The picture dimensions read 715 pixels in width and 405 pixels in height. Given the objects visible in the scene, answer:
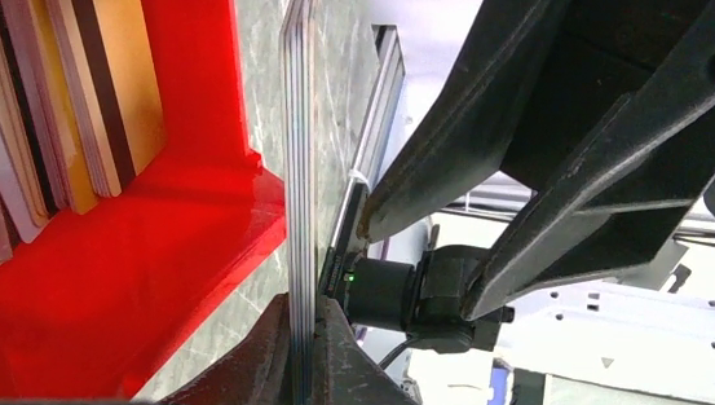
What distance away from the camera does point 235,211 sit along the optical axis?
0.197 metres

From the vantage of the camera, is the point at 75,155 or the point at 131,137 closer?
the point at 75,155

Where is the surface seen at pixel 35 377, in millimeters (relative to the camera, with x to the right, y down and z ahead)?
(-70, 38, 115)

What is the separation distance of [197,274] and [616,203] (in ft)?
0.375

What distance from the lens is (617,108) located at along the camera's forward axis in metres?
0.138

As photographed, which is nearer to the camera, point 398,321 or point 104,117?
point 104,117

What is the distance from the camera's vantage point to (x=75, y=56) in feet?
0.555

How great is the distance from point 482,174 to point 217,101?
111 millimetres

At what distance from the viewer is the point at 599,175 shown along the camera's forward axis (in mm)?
132

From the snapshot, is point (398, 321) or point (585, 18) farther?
point (398, 321)

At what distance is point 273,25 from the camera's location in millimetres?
347

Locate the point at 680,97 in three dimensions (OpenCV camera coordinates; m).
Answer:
(0.074, -0.024, 0.132)

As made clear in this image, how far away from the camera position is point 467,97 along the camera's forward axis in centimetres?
14.8

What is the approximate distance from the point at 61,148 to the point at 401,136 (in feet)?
1.772

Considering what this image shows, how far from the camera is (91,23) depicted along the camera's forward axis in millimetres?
178

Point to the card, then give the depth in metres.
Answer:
[300, 148], 0.099 metres

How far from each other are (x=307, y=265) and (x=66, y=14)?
118 millimetres

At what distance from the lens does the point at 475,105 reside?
0.150m
